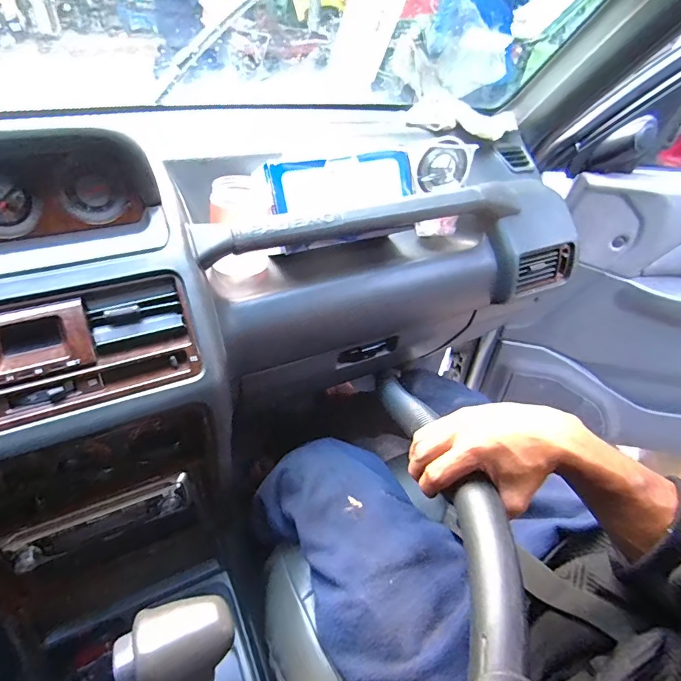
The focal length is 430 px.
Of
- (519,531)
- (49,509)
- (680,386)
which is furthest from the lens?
(680,386)

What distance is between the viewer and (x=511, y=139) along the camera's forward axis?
69.1 centimetres

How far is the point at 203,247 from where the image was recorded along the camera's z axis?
41.1 centimetres

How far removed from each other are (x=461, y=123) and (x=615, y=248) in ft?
1.355

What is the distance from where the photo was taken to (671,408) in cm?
110.4

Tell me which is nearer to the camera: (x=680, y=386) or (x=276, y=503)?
(x=276, y=503)

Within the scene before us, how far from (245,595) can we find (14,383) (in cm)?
41.2

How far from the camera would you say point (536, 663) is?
0.401m

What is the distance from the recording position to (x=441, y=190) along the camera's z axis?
58.9 cm

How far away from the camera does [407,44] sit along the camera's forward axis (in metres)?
0.643

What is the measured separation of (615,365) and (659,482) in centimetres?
82.6

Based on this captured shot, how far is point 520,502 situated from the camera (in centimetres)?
33.0

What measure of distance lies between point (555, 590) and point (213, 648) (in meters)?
0.317

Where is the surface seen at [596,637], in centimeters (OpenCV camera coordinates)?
(21.4, 24.8, 38.0)

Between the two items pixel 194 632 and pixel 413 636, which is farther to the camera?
pixel 413 636

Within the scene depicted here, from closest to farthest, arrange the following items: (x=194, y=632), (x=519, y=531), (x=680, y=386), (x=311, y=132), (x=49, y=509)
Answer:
(x=194, y=632), (x=49, y=509), (x=519, y=531), (x=311, y=132), (x=680, y=386)

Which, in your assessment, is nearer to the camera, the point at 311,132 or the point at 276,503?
the point at 276,503

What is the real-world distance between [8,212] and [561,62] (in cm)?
71.7

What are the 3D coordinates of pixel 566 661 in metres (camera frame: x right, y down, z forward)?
(0.193, 0.274, 0.388)

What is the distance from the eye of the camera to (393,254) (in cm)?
58.6

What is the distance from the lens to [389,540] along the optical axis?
47.9 cm

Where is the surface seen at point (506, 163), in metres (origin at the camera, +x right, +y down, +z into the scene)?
(0.253, -0.273, 0.656)

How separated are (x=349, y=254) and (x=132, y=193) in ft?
0.895
